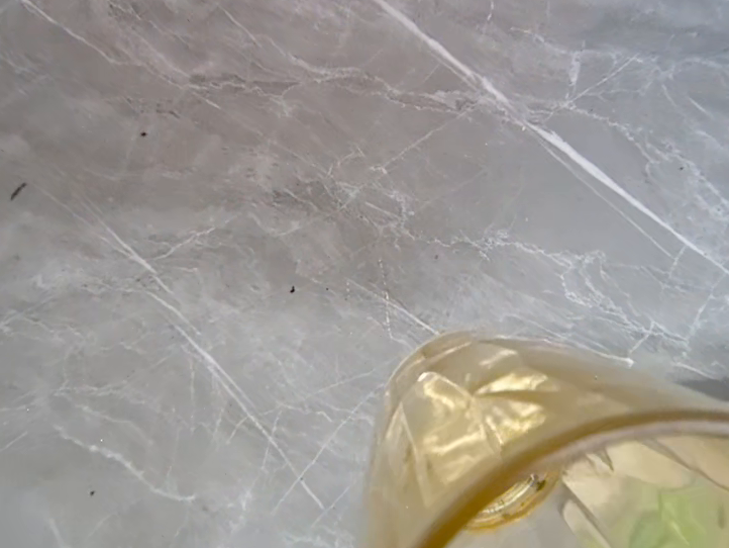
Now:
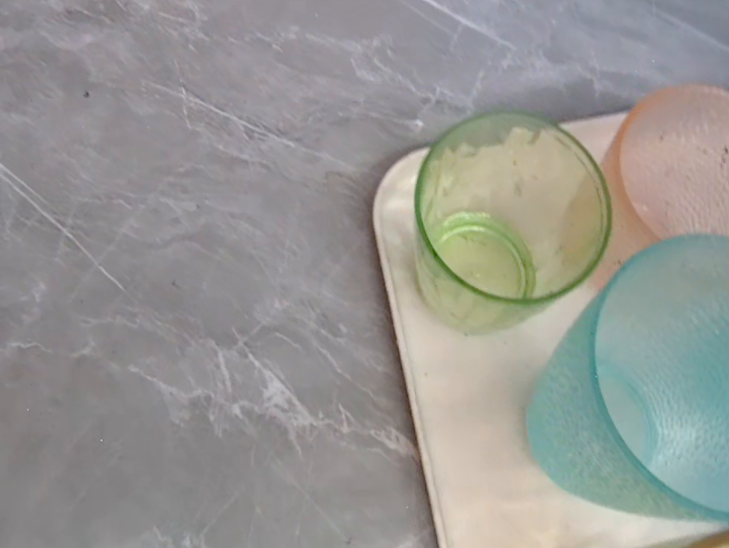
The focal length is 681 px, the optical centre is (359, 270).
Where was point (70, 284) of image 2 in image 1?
[274, 496]
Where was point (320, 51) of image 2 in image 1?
[528, 264]
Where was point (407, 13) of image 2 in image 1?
[624, 227]
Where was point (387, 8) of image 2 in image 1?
[602, 219]
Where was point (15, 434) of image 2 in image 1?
out of view
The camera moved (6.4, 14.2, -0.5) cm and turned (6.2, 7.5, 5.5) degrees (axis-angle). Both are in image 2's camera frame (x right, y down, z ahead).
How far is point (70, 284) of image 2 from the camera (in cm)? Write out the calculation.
In image 1: (274, 496)
Lens distortion: small, but non-square pixels can throw off triangulation
Depth by eye ≈ 32.7 cm
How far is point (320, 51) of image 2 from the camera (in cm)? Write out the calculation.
In image 1: (528, 264)
Lens distortion: small, but non-square pixels can throw off triangulation
Depth by eye ≈ 37.2 cm
